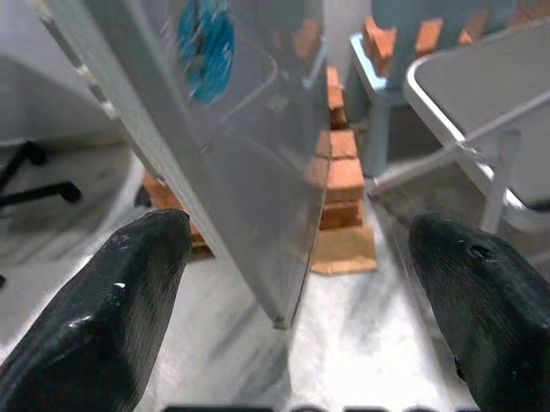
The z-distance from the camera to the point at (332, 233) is 86 cm.
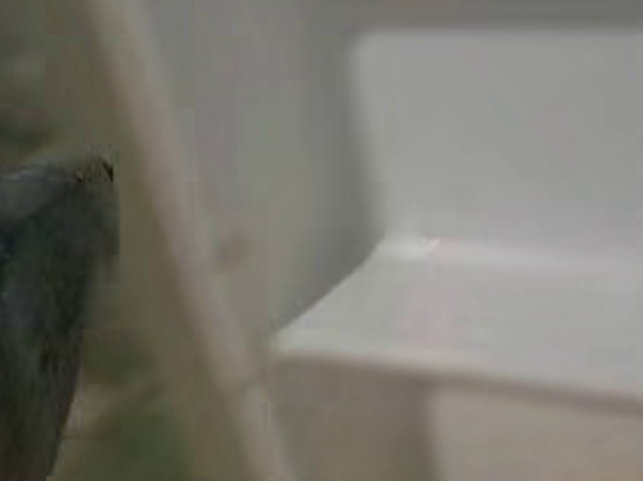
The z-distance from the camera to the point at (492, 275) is 42 cm.
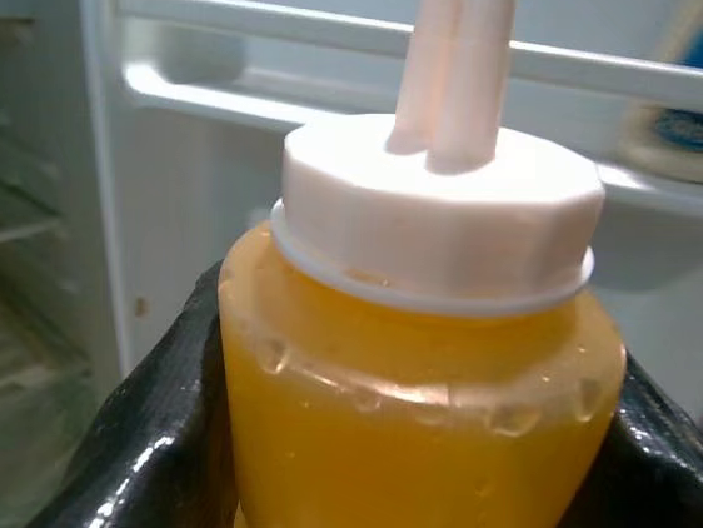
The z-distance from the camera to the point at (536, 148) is 7 cm.
